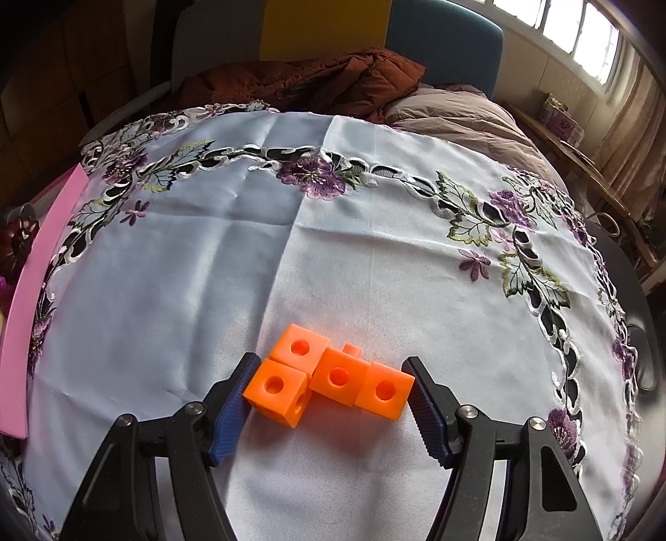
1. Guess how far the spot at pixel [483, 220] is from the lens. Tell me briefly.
The spot at pixel [483, 220] sits 0.195 m from the camera.
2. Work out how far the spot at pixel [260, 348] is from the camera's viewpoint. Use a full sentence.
From where the picture was taken, the spot at pixel [260, 348] is about 0.121 m away.
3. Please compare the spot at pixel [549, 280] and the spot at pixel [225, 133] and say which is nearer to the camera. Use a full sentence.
Depth-wise, of the spot at pixel [549, 280] and the spot at pixel [225, 133], the nearer is the spot at pixel [549, 280].
